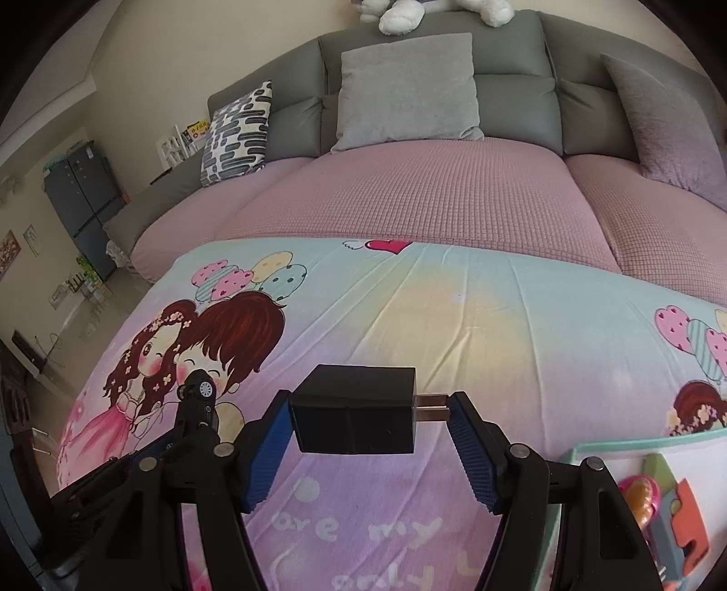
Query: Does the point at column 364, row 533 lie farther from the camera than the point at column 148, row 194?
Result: No.
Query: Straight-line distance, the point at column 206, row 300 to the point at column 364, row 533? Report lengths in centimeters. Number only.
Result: 32
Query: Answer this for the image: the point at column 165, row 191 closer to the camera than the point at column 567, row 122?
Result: No.
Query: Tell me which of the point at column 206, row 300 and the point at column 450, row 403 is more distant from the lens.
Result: point at column 206, row 300
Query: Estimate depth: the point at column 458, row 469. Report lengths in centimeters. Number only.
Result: 15
